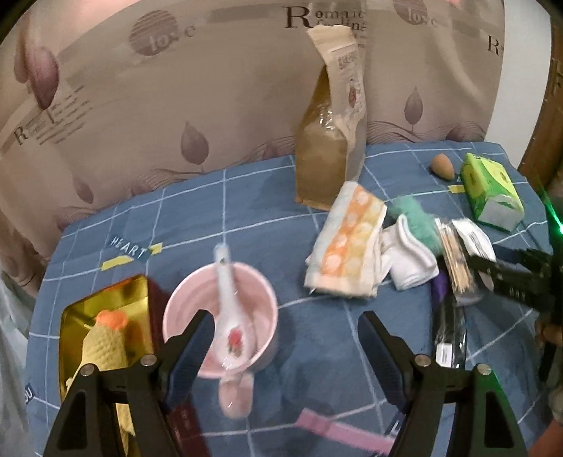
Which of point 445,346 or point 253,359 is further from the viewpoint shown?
point 445,346

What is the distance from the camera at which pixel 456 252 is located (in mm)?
219

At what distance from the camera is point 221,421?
6.32 inches

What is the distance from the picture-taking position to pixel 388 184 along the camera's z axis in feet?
1.14

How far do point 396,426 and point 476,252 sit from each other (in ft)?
0.70

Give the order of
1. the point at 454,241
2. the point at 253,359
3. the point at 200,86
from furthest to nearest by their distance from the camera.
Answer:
the point at 200,86
the point at 454,241
the point at 253,359

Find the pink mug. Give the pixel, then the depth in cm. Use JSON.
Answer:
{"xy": [201, 292], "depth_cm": 19.7}

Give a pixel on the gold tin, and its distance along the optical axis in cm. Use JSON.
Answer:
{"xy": [138, 294], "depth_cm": 24.6}

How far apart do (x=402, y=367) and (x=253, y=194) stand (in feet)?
1.08

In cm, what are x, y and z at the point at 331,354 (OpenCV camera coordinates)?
(4.8, 11.9, 19.5)

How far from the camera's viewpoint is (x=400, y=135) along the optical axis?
0.43m

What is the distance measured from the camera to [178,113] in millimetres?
329

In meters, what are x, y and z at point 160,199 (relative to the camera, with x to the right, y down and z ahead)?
(-0.225, -0.058, 0.391)

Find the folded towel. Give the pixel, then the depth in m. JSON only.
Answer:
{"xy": [347, 244], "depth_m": 0.223}

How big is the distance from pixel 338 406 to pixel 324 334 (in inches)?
2.93

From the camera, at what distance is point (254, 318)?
20.2 centimetres

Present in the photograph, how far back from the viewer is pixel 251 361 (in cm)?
13.6

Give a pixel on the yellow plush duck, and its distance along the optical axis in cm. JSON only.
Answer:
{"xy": [103, 347], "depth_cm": 17.0}

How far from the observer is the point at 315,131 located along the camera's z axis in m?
0.24

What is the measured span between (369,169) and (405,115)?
0.560 ft

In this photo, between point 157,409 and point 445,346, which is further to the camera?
point 445,346
